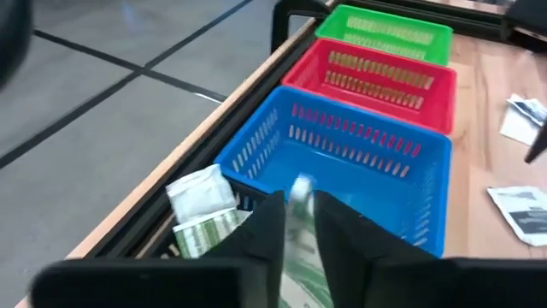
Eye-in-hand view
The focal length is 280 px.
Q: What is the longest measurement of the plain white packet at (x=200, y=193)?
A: approximately 3.9 cm
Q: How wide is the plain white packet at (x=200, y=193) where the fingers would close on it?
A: approximately 2.7 cm
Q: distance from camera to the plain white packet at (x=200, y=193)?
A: approximately 17.3 cm
